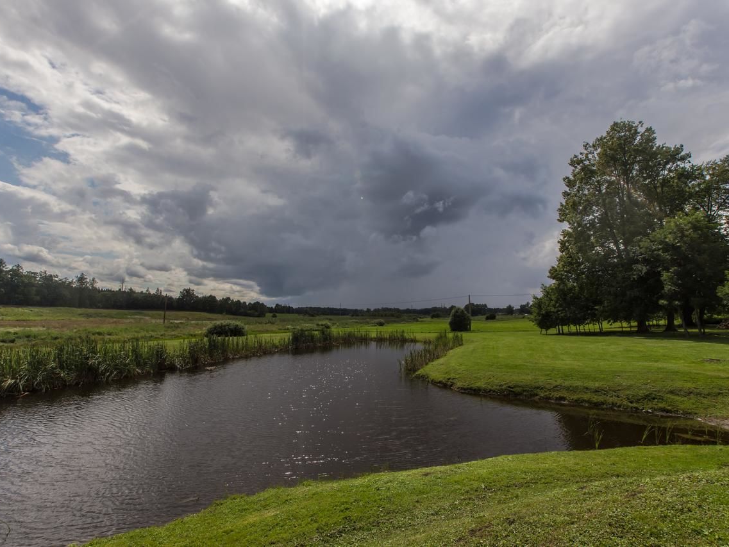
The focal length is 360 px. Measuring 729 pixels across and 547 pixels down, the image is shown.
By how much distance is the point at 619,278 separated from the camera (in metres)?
35.2

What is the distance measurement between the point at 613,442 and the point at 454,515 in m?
8.62

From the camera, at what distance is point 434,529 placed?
5289mm

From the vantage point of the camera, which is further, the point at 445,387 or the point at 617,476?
the point at 445,387

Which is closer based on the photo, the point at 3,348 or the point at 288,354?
the point at 3,348

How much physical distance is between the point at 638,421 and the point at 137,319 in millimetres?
85293

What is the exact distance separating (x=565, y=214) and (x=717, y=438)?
38274 millimetres

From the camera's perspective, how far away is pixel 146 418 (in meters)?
16.4

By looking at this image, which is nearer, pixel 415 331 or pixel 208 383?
pixel 208 383

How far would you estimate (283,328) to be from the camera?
71397 mm

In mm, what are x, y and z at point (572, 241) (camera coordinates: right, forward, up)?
(23856, 40392, 3609)

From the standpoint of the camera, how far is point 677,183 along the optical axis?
37329 millimetres

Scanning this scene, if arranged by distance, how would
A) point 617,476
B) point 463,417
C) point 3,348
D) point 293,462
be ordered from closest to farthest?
point 617,476 < point 293,462 < point 463,417 < point 3,348

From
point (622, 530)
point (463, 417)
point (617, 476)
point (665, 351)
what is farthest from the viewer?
point (665, 351)

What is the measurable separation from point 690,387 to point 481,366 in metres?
10.0

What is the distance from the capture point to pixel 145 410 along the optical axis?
17848 millimetres

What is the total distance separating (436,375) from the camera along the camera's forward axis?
23410 millimetres

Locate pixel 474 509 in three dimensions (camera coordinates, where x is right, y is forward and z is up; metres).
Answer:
(1.88, 6.07, -4.00)

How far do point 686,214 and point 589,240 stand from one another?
9.09 m

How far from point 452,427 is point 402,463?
3962 millimetres

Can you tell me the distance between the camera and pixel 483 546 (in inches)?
166

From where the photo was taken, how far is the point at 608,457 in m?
8.32

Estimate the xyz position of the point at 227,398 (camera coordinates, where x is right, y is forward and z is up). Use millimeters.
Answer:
(-7269, 19830, -6731)
